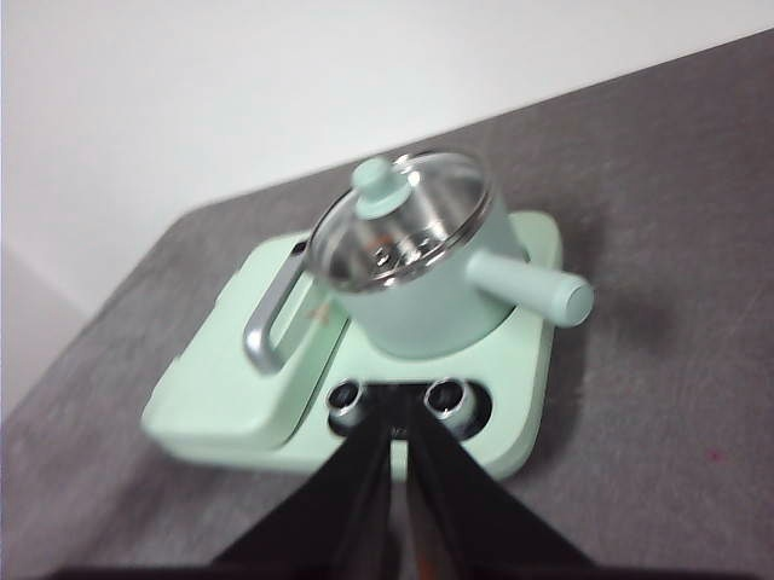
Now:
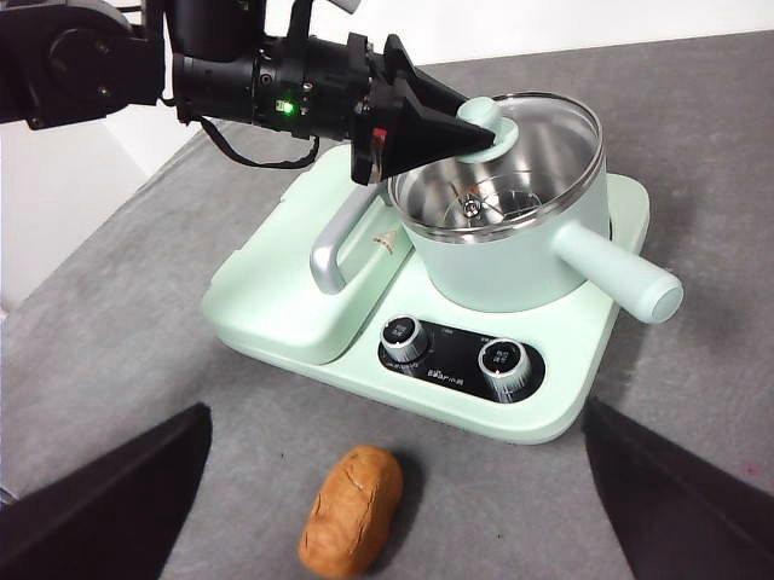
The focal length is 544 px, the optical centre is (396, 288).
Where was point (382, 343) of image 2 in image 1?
[331, 414]
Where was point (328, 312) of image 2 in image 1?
[270, 393]
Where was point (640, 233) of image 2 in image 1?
[555, 257]
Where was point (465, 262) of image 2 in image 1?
[391, 309]
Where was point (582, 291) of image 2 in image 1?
[512, 320]
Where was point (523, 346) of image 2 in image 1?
[465, 381]
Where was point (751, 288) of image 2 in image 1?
[670, 286]
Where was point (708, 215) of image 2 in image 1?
[617, 232]
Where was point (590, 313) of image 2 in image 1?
[523, 336]
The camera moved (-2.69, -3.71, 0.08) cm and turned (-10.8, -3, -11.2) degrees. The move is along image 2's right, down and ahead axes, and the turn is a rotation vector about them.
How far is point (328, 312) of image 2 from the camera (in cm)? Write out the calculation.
Match in image 1: (270, 393)
Lens distortion: small
Corrected for the turn = (270, 393) rotated by (10.8, 3, 11.2) degrees = (294, 266)
Parallax in y = 266 - 312 = -46 px
Pixels from centre = 266 - 288 = -22 px
Depth = (focal length × move down - pixels from centre × move ahead) / parallax = (544 × (-3.71) - (-22) × 0.08) / (-46) = (-2018.24 - (-1.76)) / (-46) = -2016.48 / (-46) = 43.8 cm
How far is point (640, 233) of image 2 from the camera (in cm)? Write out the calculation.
Match in image 1: (555, 257)
Lens distortion: small
Corrected for the turn = (555, 257) rotated by (10.8, 3, 11.2) degrees = (604, 187)
Parallax in y = 187 - 233 = -46 px
Pixels from centre = 187 - 288 = -101 px
Depth = (focal length × move down - pixels from centre × move ahead) / parallax = (544 × (-3.71) - (-101) × 0.08) / (-46) = (-2018.24 - (-8.08)) / (-46) = -2010.16 / (-46) = 43.7 cm
